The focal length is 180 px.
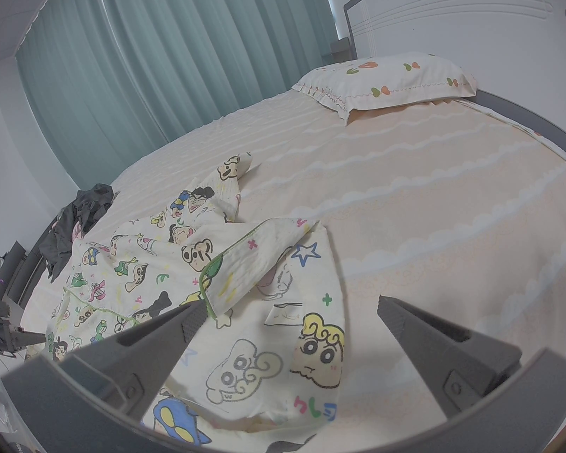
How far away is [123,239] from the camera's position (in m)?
0.25

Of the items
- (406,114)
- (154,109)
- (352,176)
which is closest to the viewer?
(352,176)

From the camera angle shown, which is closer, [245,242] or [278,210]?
[245,242]

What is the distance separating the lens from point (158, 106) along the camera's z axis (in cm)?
117.6

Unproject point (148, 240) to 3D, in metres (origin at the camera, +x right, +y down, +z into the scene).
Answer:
(-0.187, 0.022, 0.220)

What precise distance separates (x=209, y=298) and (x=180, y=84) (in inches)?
67.10

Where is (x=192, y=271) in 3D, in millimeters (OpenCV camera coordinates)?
(-92, 47, 172)

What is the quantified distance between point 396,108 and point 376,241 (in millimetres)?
372

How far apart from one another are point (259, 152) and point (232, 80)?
127.9 centimetres

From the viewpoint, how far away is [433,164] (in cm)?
17.5

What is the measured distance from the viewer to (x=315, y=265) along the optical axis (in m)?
0.13

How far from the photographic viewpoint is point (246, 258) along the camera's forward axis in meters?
0.14

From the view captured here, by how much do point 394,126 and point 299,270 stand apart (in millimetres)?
312

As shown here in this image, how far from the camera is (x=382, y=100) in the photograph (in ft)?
0.97

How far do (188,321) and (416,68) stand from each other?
1.881ft

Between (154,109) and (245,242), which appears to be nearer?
(245,242)

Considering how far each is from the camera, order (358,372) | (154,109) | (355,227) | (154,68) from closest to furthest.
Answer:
(358,372), (355,227), (154,68), (154,109)

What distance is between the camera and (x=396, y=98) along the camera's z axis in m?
0.29

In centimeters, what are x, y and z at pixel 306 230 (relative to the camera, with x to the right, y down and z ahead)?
(2.0, 0.3, 15.5)

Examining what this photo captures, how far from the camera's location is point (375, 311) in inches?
4.23

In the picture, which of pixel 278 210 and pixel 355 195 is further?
pixel 278 210

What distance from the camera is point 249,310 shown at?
13.7cm

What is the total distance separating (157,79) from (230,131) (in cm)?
123.8
